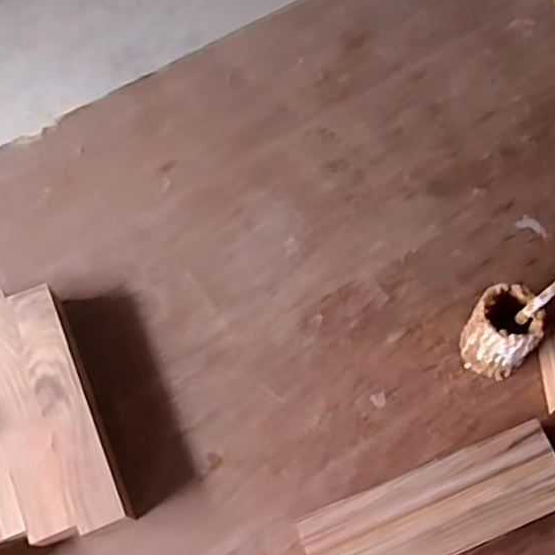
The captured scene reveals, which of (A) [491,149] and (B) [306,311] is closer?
(B) [306,311]

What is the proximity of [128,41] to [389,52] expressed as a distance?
45.69 inches

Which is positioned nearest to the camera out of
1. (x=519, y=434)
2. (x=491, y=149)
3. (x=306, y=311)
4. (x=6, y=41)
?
(x=519, y=434)

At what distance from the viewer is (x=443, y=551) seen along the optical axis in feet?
1.872

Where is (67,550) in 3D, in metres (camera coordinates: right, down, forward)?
(-0.199, 0.260, 0.632)

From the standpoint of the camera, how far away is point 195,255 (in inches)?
29.81

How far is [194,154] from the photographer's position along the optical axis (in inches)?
31.66

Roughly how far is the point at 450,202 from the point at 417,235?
6.1cm

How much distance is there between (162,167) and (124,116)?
0.254 ft

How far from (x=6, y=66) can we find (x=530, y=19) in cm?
133.7

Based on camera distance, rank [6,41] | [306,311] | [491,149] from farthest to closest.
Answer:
[6,41] → [491,149] → [306,311]

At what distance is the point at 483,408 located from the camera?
66.4cm

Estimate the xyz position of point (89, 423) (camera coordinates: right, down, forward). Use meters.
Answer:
(-0.176, 0.140, 0.641)

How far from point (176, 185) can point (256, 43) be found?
214 millimetres

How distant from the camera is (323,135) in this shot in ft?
2.688

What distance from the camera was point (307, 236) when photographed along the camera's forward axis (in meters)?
0.761

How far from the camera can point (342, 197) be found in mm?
775

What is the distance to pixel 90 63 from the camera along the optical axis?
1.799 m

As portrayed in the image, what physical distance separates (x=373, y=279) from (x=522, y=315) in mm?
175

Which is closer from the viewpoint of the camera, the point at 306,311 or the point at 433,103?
the point at 306,311

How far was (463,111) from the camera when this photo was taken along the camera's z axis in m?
0.815

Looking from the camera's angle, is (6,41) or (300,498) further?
(6,41)

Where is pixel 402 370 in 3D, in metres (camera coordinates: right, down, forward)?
(0.131, 0.097, 0.685)
